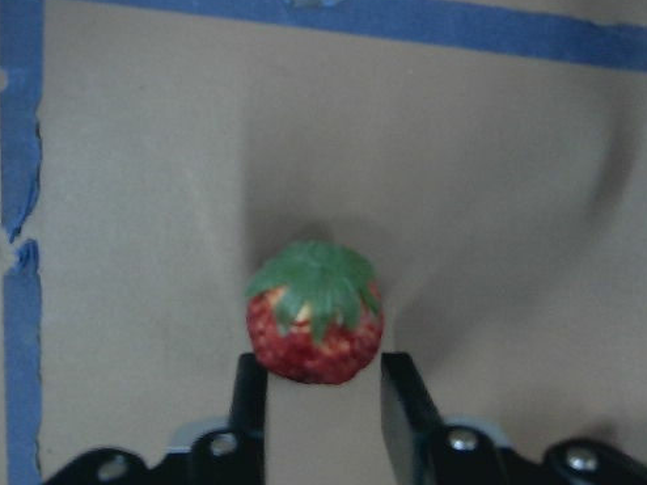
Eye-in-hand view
Seen from the camera, the small red strawberry located at (316, 320) lies at a depth of 5.4 inches.
The small red strawberry located at (316, 320) is roughly 1.3 inches across.
